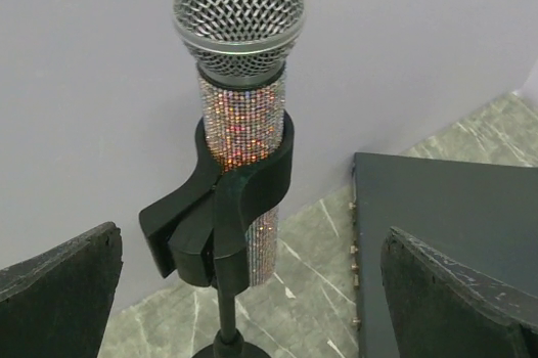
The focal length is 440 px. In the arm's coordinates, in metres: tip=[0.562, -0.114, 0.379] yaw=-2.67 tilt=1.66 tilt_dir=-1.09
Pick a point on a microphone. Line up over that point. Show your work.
Microphone: pixel (239, 57)
Going straight down, the gripper lands: below the picture
Offset right in the picture ≈ -0.006 m
Offset up in the picture ≈ 0.055 m
Picture right, in the arm's axes = (cos(yaw), sin(yaw)) = (cos(-2.67), sin(-2.67)) = (-0.891, -0.454)
Picture up, in the arm's axes = (-sin(yaw), cos(yaw)) = (0.454, -0.891)
Move = offset right * picture right + offset up * picture up = -0.006 * (-0.891, -0.454) + 0.055 * (0.454, -0.891) = (0.030, -0.046) m
New position = tip + move = (0.562, -0.114) + (0.030, -0.046) = (0.592, -0.160) m
Length of the move = sqrt(0.030^2 + (-0.046)^2) = 0.055 m
Lined up before moving (within 0.02 m)? 0.055 >= 0.02, so no
